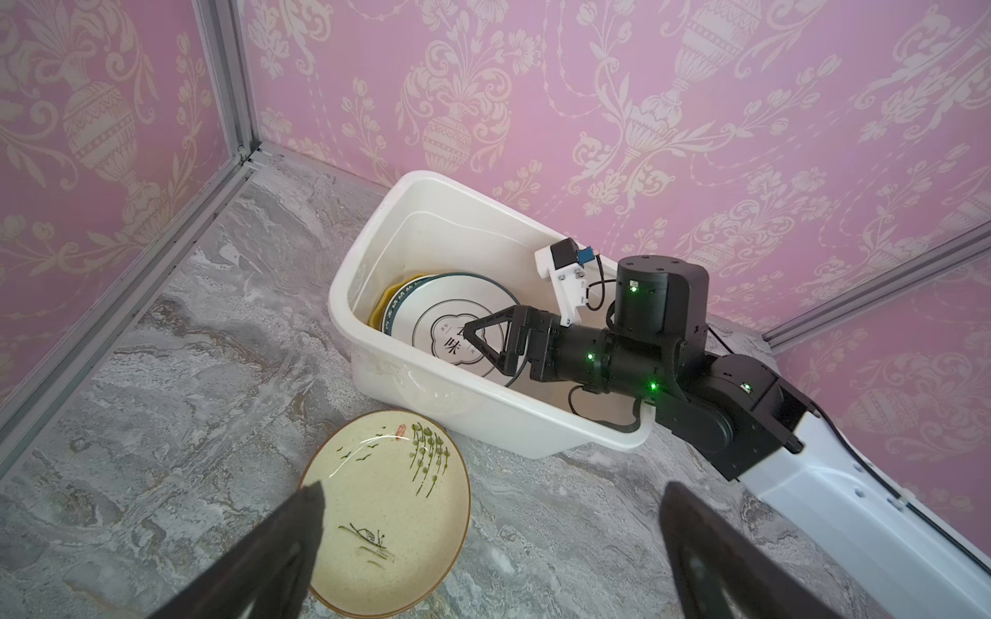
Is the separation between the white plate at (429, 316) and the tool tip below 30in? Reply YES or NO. YES.
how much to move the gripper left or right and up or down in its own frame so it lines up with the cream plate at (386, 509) 4.4in left, 10.6in down.
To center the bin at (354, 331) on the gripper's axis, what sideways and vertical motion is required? 4.3in left, 2.3in down.
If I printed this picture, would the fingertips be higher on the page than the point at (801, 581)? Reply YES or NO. YES.
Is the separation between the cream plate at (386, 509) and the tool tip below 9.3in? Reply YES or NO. NO.
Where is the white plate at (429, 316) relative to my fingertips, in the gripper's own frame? 3.1in left, 5.5in down, 14.0in forward.
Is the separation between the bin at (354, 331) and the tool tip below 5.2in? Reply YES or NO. NO.
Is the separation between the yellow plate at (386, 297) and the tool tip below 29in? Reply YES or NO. YES.
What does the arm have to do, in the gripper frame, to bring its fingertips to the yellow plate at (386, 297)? 5.2in left, 4.4in down, 13.9in forward.
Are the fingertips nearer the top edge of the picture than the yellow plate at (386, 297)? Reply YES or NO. NO.
